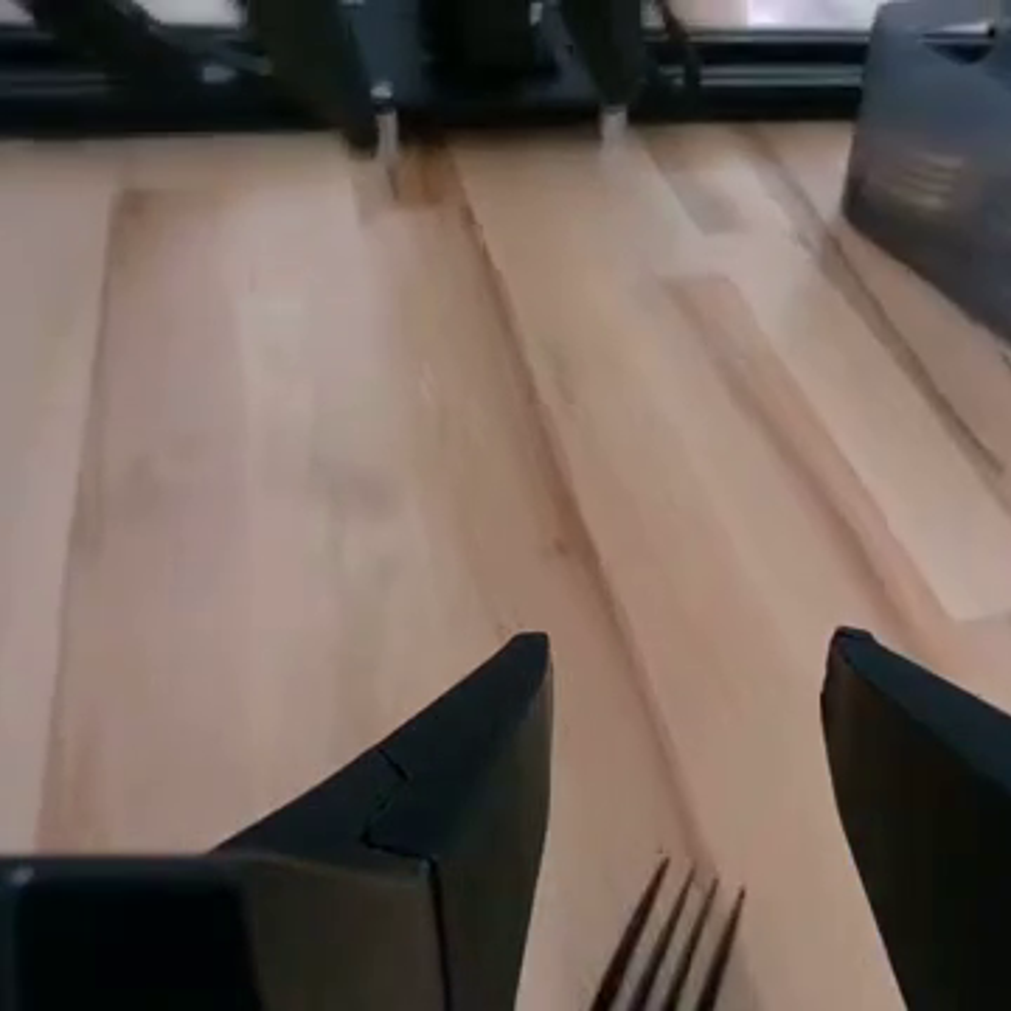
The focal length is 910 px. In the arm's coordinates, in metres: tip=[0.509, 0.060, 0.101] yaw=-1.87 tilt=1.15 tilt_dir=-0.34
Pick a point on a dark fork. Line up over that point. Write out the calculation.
Dark fork: pixel (720, 964)
Where the gripper would land: (614, 972)
Gap right in the image ≈ 0.022 m
Gap up in the image ≈ 0.003 m
Image right, in the arm's axes = (cos(yaw), sin(yaw)) = (cos(-1.87), sin(-1.87)) = (-0.295, -0.956)
Image up, in the arm's axes = (-sin(yaw), cos(yaw)) = (0.956, -0.295)
Move = gap right × image right + gap up × image up = 0.022 × (-0.295, -0.956) + 0.003 × (0.956, -0.295) = (-0.004, -0.022) m
Target = tip + move = (0.509, 0.060) + (-0.004, -0.022) = (0.505, 0.038) m
Distance to move = √((-0.004)² + (-0.022)²) = 0.022 m
Lined up to begin with (within 0.02 m)? 0.022 ≥ 0.02, so no
